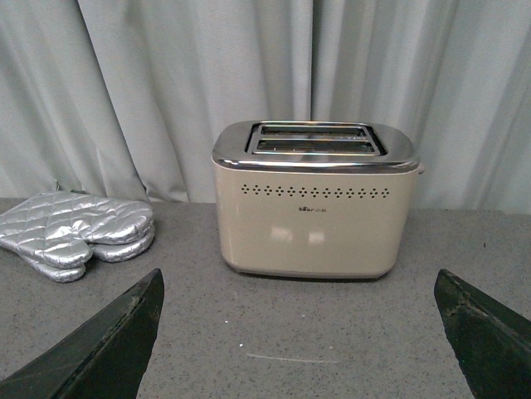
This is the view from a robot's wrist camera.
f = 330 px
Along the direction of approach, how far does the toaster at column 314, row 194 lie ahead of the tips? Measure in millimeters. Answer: About 262 mm.
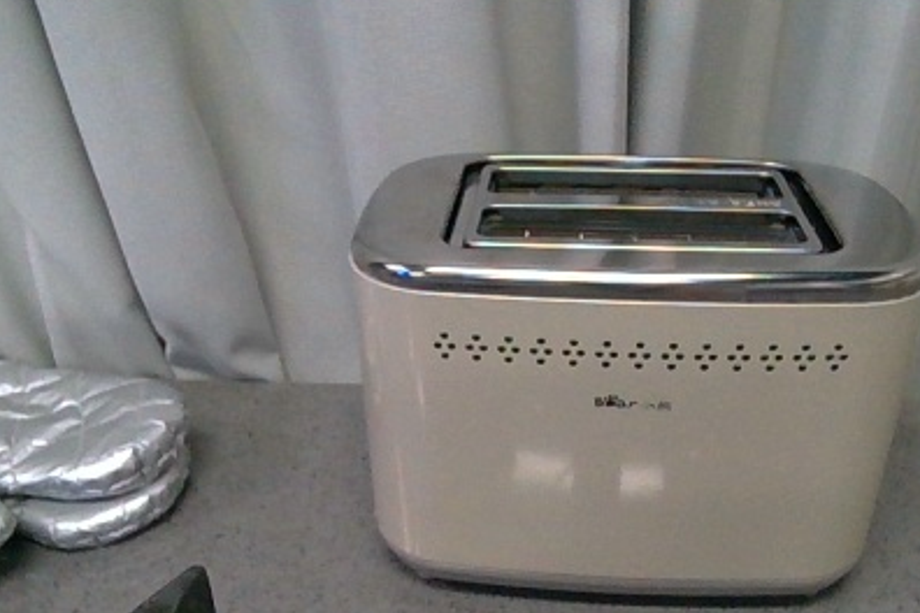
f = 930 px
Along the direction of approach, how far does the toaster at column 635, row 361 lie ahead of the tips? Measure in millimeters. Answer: About 261 mm.
